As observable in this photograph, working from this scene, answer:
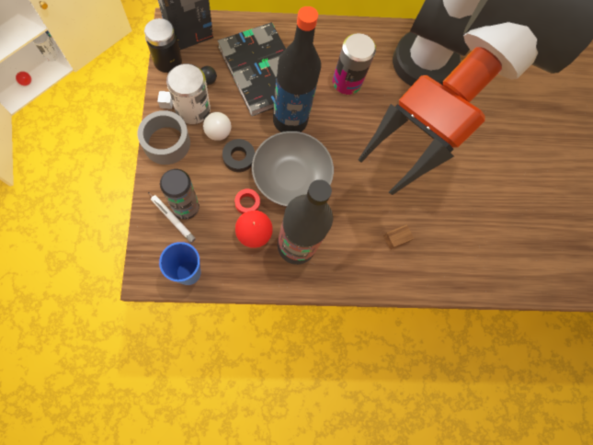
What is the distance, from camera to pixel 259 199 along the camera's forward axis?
841mm

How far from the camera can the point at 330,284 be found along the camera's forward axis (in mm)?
825

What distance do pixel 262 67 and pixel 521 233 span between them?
25.22 inches

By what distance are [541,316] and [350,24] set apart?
1398mm

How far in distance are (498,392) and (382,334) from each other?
47.2cm

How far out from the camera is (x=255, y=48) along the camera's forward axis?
3.083 feet

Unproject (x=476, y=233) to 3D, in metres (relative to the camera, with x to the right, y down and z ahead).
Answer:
(0.361, 0.021, 0.887)

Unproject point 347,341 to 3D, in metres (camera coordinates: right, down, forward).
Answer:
(0.190, 0.454, 1.649)

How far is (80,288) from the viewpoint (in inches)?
62.96

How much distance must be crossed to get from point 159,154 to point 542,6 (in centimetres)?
64.0

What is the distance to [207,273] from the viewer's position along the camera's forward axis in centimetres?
80.6

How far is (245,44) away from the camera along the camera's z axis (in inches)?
37.00

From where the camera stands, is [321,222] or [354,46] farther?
[354,46]

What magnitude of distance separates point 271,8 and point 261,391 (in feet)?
4.184

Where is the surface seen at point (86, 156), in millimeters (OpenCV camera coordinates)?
(-893, -280, 1755)

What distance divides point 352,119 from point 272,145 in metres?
0.194

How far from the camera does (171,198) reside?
2.337ft

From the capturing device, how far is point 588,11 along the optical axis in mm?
475

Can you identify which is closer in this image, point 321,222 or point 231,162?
point 321,222

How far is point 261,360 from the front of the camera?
159.5 centimetres
